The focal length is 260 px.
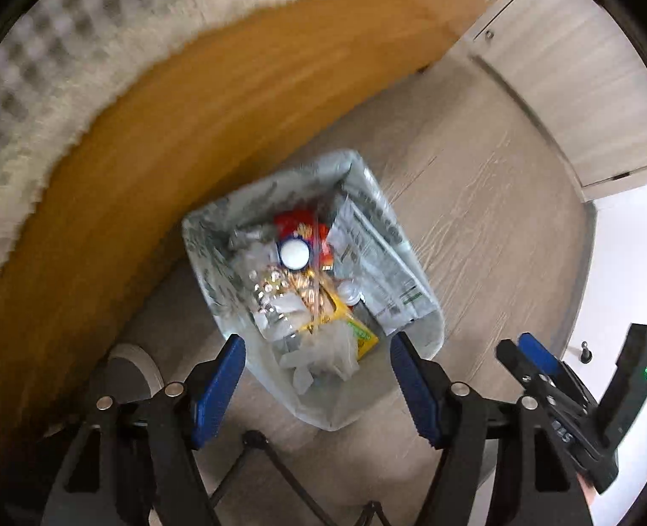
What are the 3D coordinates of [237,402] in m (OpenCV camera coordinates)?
(-0.150, 0.244, 0.398)

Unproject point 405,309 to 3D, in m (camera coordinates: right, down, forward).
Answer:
(0.113, 0.063, 0.347)

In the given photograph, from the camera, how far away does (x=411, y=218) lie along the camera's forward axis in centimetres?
50.1

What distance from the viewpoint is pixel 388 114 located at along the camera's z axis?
515 millimetres

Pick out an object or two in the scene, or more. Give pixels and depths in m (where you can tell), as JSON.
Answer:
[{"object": "fern-patterned trash bin", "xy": [211, 257]}, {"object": "yellow carton", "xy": [362, 336], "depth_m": 0.383}, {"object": "folded newspaper", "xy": [379, 267], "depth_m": 0.358}, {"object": "crumpled clear glove", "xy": [324, 360]}, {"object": "red wrapper", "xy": [298, 230], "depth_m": 0.390}, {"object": "white-capped bottle", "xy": [295, 254], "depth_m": 0.378}]

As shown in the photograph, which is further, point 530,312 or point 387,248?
point 530,312

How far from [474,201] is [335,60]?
0.50m

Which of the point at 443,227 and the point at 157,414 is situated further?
the point at 443,227

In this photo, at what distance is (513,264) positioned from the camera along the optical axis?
56.3 centimetres

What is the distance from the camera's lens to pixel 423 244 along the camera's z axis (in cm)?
50.2

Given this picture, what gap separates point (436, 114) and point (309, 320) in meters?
0.59

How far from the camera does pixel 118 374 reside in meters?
0.32

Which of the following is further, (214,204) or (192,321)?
(192,321)

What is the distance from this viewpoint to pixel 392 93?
0.53 meters

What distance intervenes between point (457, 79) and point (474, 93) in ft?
0.24

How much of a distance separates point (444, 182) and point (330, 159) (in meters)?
0.37

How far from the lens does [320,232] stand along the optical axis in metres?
0.40

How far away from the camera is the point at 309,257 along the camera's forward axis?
38.4 cm
